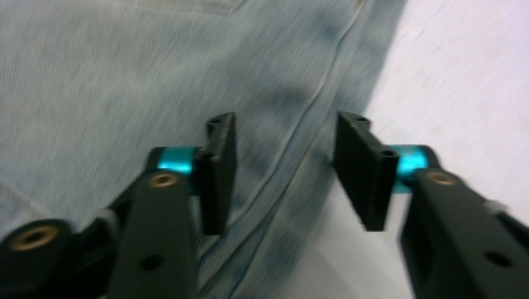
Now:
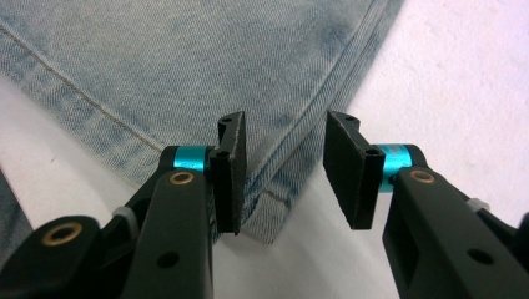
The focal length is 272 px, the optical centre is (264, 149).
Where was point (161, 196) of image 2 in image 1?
on the gripper
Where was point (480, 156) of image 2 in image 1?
hidden
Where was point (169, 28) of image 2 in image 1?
[122, 107]
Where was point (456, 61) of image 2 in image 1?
[454, 122]
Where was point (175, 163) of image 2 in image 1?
on the gripper
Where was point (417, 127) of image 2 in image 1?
hidden
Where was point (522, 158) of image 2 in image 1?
out of view
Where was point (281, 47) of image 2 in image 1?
[250, 125]
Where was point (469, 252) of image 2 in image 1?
on the gripper
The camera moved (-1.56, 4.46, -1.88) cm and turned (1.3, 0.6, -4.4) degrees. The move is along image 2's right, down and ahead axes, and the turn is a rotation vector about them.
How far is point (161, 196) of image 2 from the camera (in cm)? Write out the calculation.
Same point in image 1: it moves with the camera, so can't triangulate
Depth ≈ 6.5 cm
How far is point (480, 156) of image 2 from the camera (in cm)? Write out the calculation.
Same point in image 1: hidden, so can't triangulate
Depth ≈ 12.2 cm
